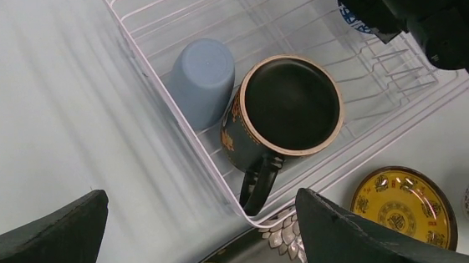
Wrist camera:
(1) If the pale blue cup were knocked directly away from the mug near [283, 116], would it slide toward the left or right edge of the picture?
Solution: Left.
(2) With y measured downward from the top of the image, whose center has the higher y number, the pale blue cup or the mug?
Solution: The mug.
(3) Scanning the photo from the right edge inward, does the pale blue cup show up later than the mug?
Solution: Yes.
